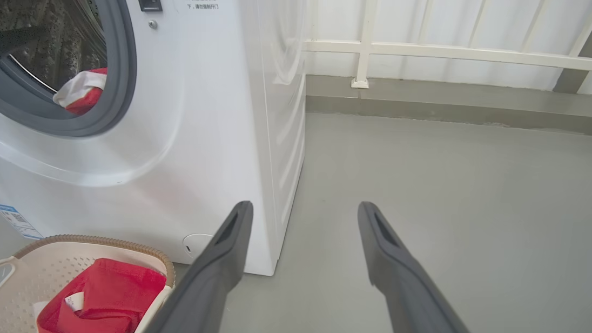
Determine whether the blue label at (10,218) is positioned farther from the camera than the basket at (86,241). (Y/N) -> Y.
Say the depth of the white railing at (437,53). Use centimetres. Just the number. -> 106.0
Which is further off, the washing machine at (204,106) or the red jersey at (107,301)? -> red jersey
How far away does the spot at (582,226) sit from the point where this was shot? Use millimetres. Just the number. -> 618
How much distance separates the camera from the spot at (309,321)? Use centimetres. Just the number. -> 45.3
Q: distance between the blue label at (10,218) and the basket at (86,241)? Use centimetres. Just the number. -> 27.1
